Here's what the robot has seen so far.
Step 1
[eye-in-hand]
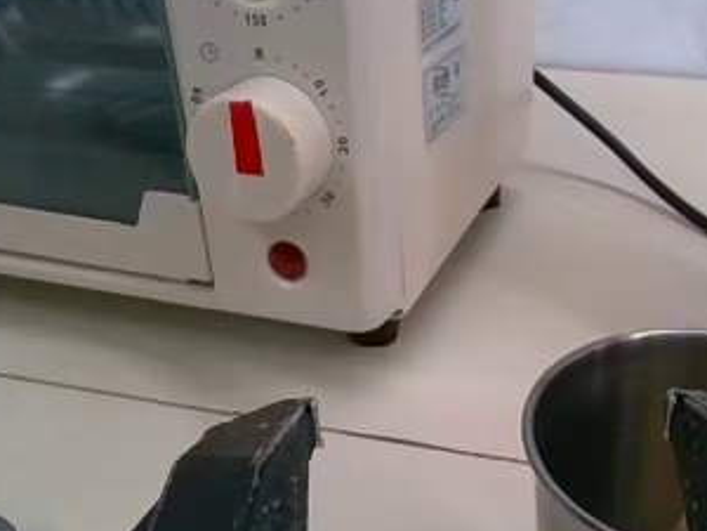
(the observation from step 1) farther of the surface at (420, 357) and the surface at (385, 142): The surface at (420, 357).
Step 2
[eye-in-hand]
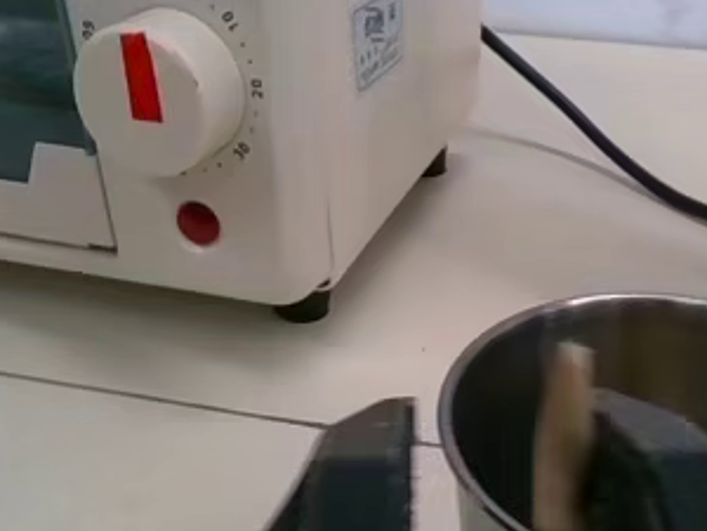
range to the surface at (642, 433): 8.2 centimetres.
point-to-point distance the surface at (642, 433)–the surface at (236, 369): 22.3 centimetres.
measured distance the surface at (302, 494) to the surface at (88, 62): 19.2 centimetres.
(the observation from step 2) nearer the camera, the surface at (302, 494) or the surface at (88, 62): The surface at (302, 494).
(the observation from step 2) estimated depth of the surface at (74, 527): 23.7 centimetres.
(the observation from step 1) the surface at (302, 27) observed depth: 27.3 centimetres.
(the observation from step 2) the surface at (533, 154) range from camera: 43.1 centimetres.
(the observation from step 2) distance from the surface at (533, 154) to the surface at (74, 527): 27.4 centimetres.
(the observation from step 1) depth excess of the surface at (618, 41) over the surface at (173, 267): 28.8 centimetres.
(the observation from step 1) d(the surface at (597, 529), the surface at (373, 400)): 18.8 centimetres.
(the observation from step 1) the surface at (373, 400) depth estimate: 31.9 centimetres.
